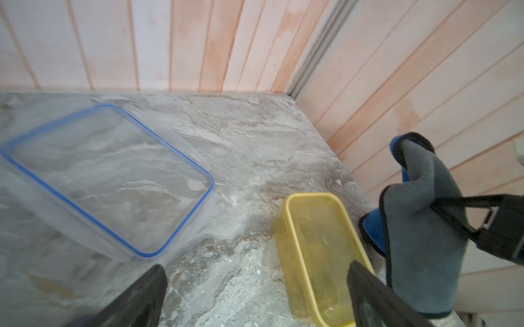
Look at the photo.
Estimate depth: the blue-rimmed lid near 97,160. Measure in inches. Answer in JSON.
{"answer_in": 10.5}
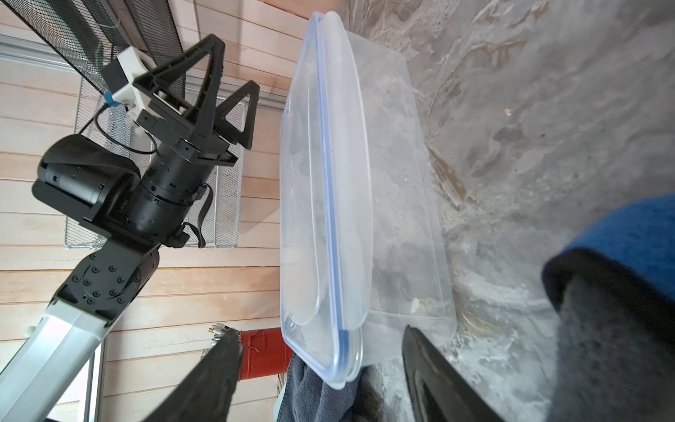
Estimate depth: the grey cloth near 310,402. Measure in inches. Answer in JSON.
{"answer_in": 9.3}
